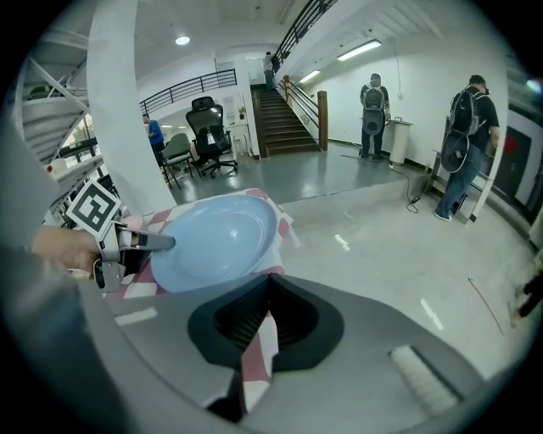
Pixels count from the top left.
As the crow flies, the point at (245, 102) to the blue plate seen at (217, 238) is 2.98 m.
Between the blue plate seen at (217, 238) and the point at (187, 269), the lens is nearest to the point at (187, 269).
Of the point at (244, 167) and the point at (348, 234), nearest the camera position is the point at (348, 234).
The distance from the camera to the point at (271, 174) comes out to 1.69 m.
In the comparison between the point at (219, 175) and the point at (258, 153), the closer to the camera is the point at (219, 175).
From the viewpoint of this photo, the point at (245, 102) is 2.13 m away.
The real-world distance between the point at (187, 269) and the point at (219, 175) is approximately 2.06 m.
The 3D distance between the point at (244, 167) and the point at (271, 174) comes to 0.66 m.
